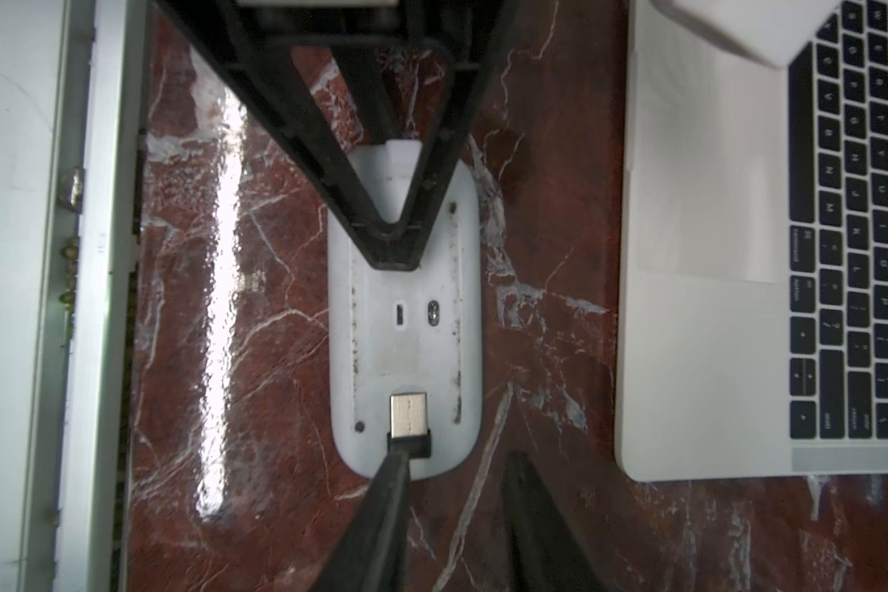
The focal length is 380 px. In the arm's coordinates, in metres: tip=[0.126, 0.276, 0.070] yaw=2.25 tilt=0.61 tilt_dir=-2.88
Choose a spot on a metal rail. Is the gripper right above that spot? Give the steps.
Metal rail: pixel (26, 272)
Where the gripper would land: (429, 423)
Offset right in the image ≈ -0.132 m
Offset up in the image ≈ 0.046 m
Image right, in the arm's axes = (cos(yaw), sin(yaw)) = (cos(2.25), sin(2.25)) = (-0.628, 0.778)
Image up, in the arm's axes = (-sin(yaw), cos(yaw)) = (-0.778, -0.628)
Move = offset right × image right + offset up × image up = -0.132 × (-0.628, 0.778) + 0.046 × (-0.778, -0.628) = (0.047, -0.132) m
Target = tip + move = (0.126, 0.276) + (0.047, -0.132) = (0.173, 0.144) m
Distance to move = √(0.047² + (-0.132)²) = 0.140 m
Lined up (within 0.02 m)? 0.140 ≥ 0.02, so no
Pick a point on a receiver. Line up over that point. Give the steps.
Receiver: pixel (398, 417)
Where the gripper would land: (429, 423)
Offset right in the image ≈ -0.011 m
Offset up in the image ≈ 0.002 m
Image right, in the arm's axes = (cos(yaw), sin(yaw)) = (cos(2.25), sin(2.25)) = (-0.628, 0.778)
Image up, in the arm's axes = (-sin(yaw), cos(yaw)) = (-0.778, -0.628)
Move = offset right × image right + offset up × image up = -0.011 × (-0.628, 0.778) + 0.002 × (-0.778, -0.628) = (0.005, -0.010) m
Target = tip + move = (0.126, 0.276) + (0.005, -0.010) = (0.131, 0.266) m
Distance to move = √(0.005² + (-0.010)²) = 0.011 m
Lined up before the move (within 0.02 m)? 0.011 < 0.02, so yes
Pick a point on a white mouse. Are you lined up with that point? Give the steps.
White mouse: pixel (404, 320)
Where the gripper would land: (429, 423)
Offset right in the image ≈ -0.010 m
Offset up in the image ≈ 0.032 m
Image right, in the arm's axes = (cos(yaw), sin(yaw)) = (cos(2.25), sin(2.25)) = (-0.628, 0.778)
Image up, in the arm's axes = (-sin(yaw), cos(yaw)) = (-0.778, -0.628)
Move = offset right × image right + offset up × image up = -0.010 × (-0.628, 0.778) + 0.032 × (-0.778, -0.628) = (-0.019, -0.028) m
Target = tip + move = (0.126, 0.276) + (-0.019, -0.028) = (0.107, 0.248) m
Distance to move = √((-0.019)² + (-0.028)²) = 0.034 m
Lined up (within 0.02 m)? 0.034 ≥ 0.02, so no
